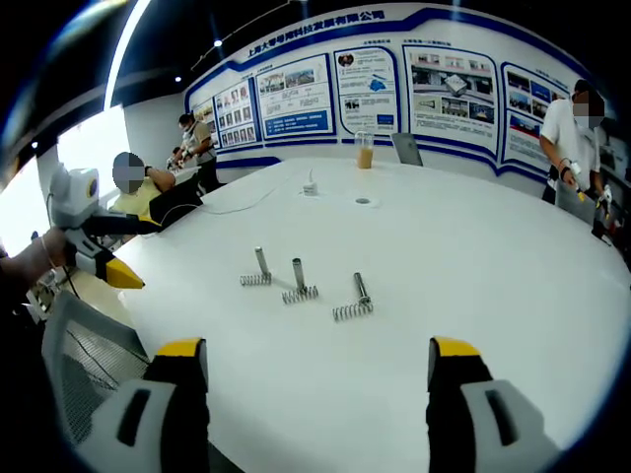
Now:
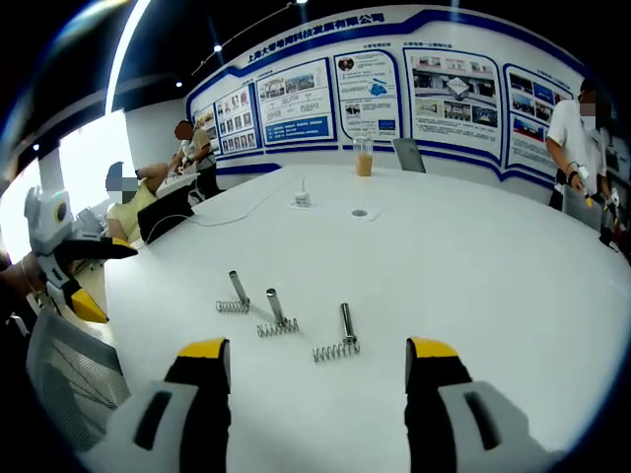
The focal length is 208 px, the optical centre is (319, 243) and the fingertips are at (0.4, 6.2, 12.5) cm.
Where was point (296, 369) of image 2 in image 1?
[317, 328]
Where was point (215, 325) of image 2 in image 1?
[240, 297]
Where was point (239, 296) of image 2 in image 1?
[262, 270]
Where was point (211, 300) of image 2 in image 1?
[235, 275]
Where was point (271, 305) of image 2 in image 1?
[295, 274]
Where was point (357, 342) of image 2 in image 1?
[370, 302]
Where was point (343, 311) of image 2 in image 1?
[356, 279]
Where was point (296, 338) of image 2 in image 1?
[316, 302]
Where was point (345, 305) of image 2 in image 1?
[357, 274]
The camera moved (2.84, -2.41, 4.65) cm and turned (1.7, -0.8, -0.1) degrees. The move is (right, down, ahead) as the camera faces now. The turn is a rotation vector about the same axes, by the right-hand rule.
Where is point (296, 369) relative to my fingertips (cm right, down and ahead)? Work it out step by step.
In image 1: (317, 328)
Lens distortion: too large to triangulate
Depth ≈ 19.6 cm
Right of the camera ≈ -2.5 cm
Down from the camera ≈ 13.7 cm
From the fingertips = (right, down, depth) - fingertips = (-2.5, 13.7, 19.6) - (0.4, 6.2, 12.5) = (-2.9, 7.5, 7.1) cm
Between the fingers? no
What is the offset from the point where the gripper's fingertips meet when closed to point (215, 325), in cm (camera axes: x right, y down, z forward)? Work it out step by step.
In image 1: (240, 297)
Lens distortion: too large to triangulate
Depth ≈ 25.2 cm
Right of the camera ≈ -14.8 cm
Down from the camera ≈ 11.7 cm
From the fingertips = (right, down, depth) - fingertips = (-14.8, 11.7, 25.2) - (0.4, 6.2, 12.5) = (-15.2, 5.5, 12.7) cm
Between the fingers? no
